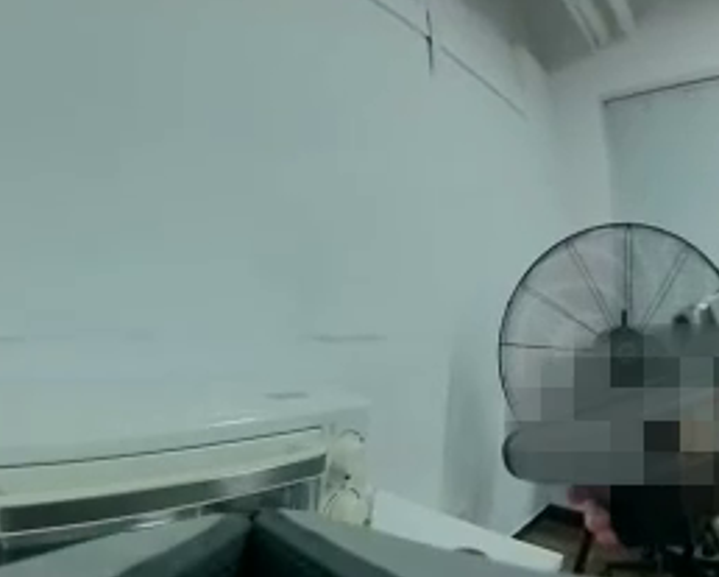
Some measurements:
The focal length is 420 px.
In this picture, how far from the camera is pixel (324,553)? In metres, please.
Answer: 0.083m.
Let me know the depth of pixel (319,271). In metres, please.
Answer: 1.039m.
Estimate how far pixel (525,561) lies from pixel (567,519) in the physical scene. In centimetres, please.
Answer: 203.9cm.
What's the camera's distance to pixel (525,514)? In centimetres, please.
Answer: 202.6cm.
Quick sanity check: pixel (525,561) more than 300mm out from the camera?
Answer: Yes.
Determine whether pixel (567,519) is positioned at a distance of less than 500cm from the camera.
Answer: Yes.
